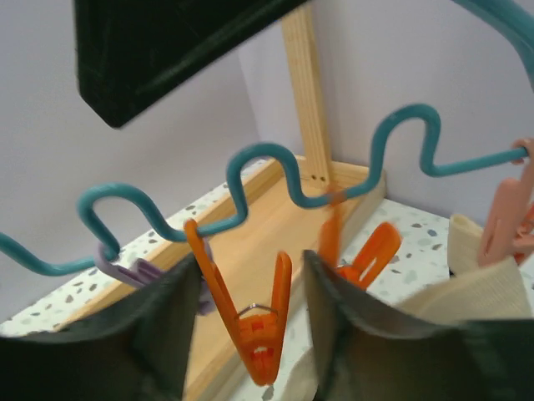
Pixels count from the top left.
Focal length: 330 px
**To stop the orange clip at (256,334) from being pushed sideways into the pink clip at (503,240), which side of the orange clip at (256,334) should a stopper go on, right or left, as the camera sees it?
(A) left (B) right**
B

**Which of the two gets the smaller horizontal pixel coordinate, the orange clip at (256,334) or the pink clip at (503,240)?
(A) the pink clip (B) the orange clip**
B

